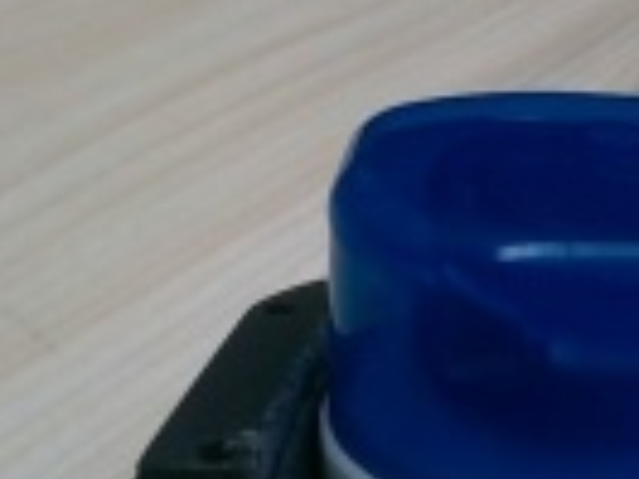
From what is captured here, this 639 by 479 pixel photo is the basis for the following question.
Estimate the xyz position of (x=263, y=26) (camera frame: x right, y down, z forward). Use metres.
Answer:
(-0.016, -0.069, 0.355)

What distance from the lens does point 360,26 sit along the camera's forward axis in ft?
1.184

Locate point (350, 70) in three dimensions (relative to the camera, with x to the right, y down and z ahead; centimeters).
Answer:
(1.2, -5.4, 34.3)

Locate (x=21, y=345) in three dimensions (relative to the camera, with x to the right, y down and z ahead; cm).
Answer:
(-6.6, 2.5, 25.9)

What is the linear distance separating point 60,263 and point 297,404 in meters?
0.203

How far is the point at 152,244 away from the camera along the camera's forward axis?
0.284 meters

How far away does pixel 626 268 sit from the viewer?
0.226ft

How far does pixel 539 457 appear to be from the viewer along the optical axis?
70mm

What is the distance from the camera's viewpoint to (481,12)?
37.6 cm

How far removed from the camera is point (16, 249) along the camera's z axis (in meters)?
0.280

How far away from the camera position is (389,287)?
0.077 m

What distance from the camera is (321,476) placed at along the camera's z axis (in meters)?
0.086

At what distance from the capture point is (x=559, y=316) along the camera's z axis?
0.227ft

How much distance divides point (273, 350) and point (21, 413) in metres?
0.171
